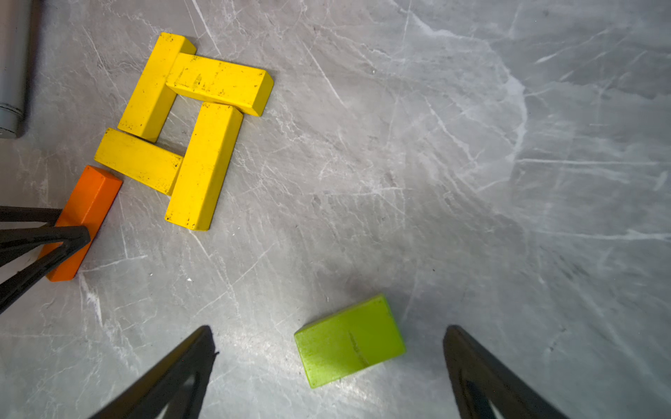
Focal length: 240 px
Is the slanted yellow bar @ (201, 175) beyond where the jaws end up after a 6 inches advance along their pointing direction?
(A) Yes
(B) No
(B) No
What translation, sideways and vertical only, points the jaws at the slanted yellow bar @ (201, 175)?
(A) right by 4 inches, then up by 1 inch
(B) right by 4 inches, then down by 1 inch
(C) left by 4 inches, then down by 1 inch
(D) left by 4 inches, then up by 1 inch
(D) left by 4 inches, then up by 1 inch
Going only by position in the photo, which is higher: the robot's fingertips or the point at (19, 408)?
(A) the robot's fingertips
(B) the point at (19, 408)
(A) the robot's fingertips
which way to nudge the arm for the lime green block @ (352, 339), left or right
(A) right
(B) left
(A) right
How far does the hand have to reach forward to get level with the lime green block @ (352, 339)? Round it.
1 inch.
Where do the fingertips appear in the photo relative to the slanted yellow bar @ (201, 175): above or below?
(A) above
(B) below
(B) below
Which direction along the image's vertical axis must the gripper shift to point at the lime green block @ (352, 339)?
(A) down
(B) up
(A) down
